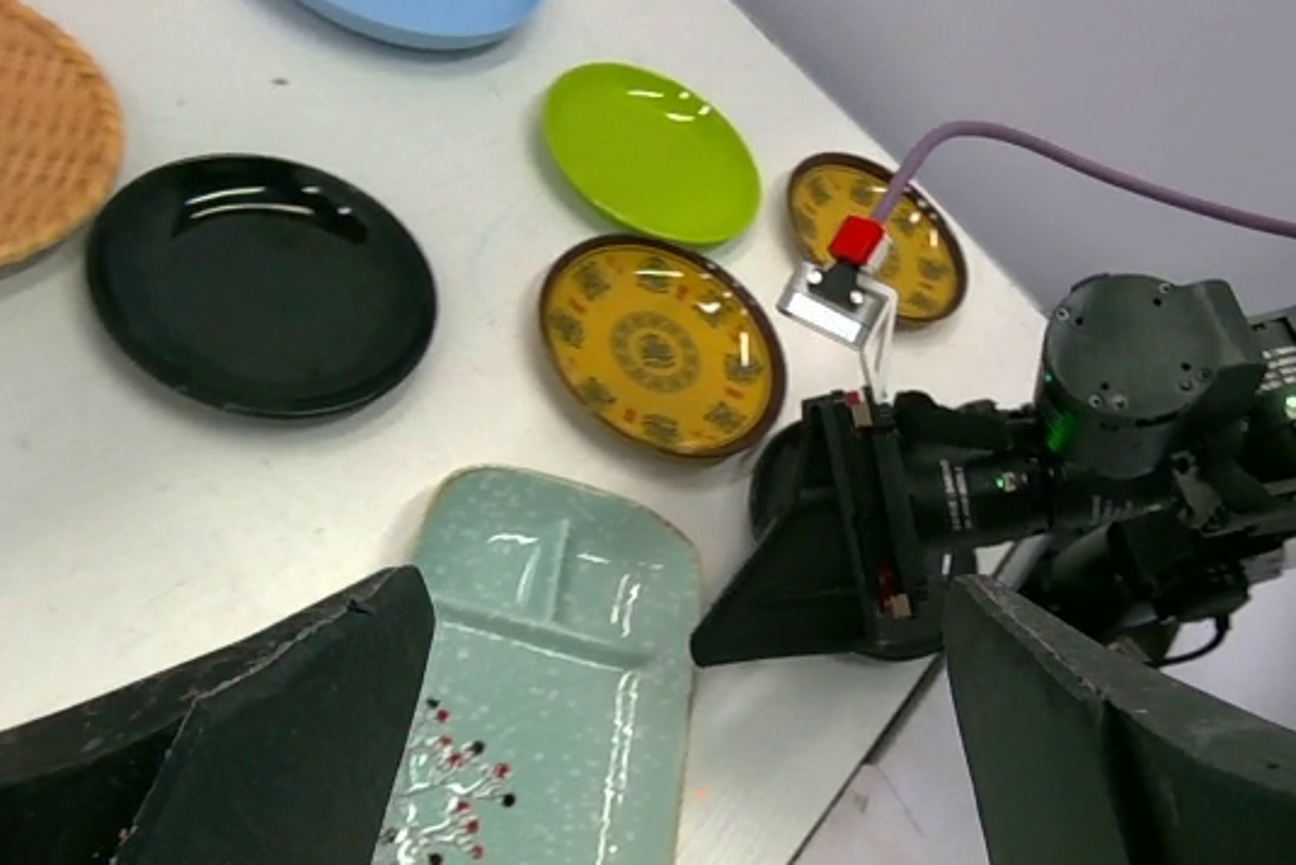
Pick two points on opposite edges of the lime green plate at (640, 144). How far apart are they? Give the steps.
Real size ≈ 14.9 cm
Edges: (546, 102), (757, 207)
Apparent size = √((757 - 546)² + (207 - 102)²) = 236 px
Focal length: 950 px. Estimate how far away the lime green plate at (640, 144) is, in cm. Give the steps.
Depth = focal length · real size / apparent size = 950 · 14.9 / 236 = 60.0 cm
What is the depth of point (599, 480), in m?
0.491
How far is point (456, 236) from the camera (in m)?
0.523
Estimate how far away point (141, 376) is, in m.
0.409
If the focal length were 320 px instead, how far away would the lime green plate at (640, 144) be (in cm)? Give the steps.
Depth = focal length · real size / apparent size = 320 · 14.9 / 236 = 20.2 cm
